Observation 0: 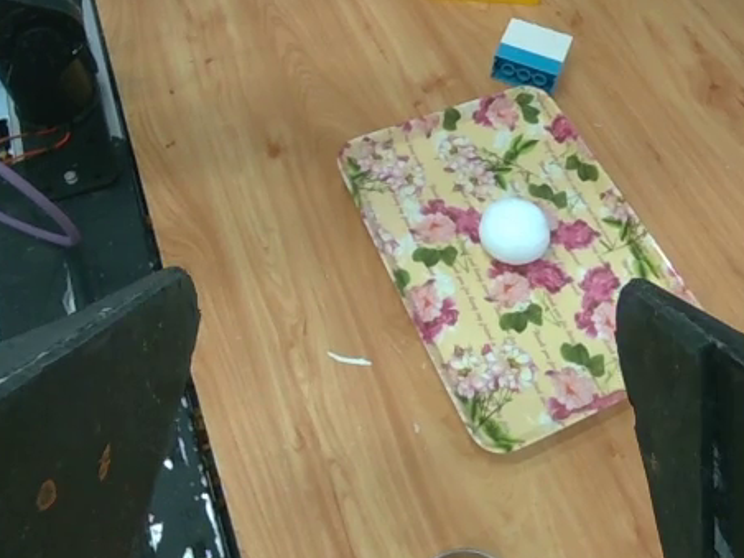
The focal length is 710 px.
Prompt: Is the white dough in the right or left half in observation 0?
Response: right

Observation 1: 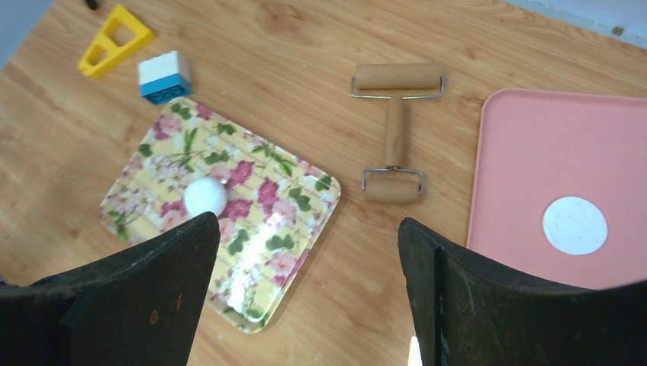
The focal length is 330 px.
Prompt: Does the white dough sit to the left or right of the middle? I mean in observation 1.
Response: left

